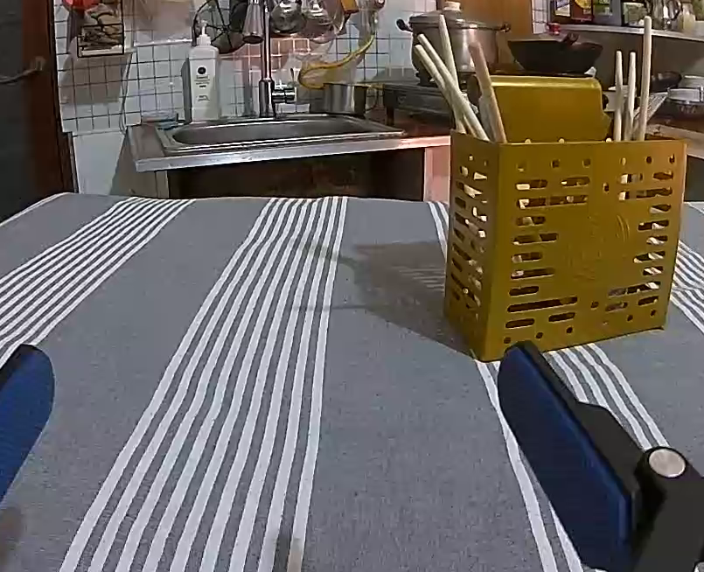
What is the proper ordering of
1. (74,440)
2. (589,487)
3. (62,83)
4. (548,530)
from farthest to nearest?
(62,83) > (74,440) > (548,530) > (589,487)

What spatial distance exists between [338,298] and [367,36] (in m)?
1.380

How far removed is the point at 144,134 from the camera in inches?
46.89

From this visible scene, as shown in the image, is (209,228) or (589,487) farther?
(209,228)

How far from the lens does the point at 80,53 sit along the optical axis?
1.111m

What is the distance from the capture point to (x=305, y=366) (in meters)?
0.309

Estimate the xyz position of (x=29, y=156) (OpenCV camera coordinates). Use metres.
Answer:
(-0.918, -0.350, 1.313)

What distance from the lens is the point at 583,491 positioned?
7.5 cm

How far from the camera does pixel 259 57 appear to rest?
1413 millimetres

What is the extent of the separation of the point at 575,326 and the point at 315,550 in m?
0.217

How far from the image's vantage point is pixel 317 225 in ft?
1.751

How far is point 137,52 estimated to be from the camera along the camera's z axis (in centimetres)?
131.8

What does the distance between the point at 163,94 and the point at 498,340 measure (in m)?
1.366

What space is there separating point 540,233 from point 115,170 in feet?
4.595

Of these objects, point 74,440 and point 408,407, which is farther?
point 408,407

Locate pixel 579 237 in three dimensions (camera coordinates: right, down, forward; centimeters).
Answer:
(13.7, -2.4, 30.3)

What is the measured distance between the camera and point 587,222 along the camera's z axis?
0.300m

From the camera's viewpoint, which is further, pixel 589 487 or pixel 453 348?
pixel 453 348

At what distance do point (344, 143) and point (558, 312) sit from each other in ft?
2.641

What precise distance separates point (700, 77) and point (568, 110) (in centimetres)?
191.7

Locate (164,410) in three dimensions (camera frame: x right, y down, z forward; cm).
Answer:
(-9.3, 6.6, 26.1)

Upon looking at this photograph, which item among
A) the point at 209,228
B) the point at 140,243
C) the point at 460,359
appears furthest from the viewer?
the point at 209,228

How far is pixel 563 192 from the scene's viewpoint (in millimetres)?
290
